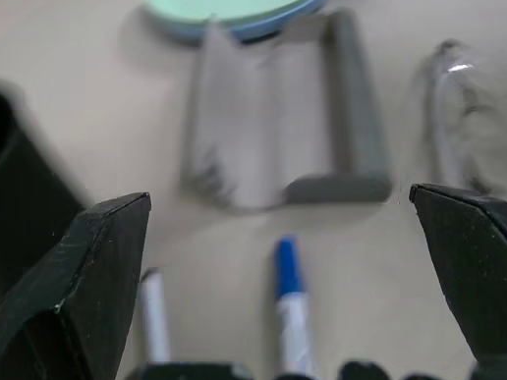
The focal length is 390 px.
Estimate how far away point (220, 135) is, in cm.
24.2
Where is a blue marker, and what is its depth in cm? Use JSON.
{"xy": [292, 292], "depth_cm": 17.7}
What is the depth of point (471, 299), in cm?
7.8
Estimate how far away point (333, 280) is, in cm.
18.3
